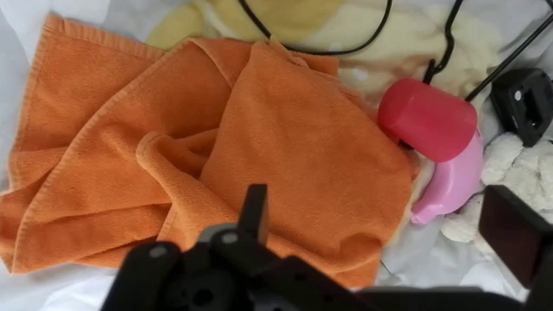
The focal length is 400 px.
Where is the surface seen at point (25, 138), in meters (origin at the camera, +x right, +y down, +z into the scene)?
(-0.228, -0.015, 0.375)

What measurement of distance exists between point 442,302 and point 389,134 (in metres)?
0.344

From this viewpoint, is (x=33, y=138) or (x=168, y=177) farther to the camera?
(x=33, y=138)

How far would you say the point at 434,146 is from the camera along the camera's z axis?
39.9 centimetres

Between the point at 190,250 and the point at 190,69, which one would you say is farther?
the point at 190,69

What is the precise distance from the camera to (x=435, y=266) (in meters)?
0.579

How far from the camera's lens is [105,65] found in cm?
37.1

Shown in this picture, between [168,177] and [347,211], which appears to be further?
[347,211]

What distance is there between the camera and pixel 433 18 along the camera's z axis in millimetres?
422

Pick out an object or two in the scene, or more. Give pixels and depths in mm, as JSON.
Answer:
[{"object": "white plush toy", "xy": [529, 171], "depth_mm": 499}, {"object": "red cup", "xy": [428, 121], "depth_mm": 382}]

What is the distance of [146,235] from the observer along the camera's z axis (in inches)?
16.77

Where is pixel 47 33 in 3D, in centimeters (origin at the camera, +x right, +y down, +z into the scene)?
(-19.6, -10.4, 35.3)

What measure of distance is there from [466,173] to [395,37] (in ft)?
0.634

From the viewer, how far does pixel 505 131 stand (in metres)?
0.516

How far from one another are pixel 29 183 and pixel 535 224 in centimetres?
39.8

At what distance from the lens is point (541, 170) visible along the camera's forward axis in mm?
485

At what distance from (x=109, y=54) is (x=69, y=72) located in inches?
1.49

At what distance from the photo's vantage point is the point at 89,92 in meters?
0.373
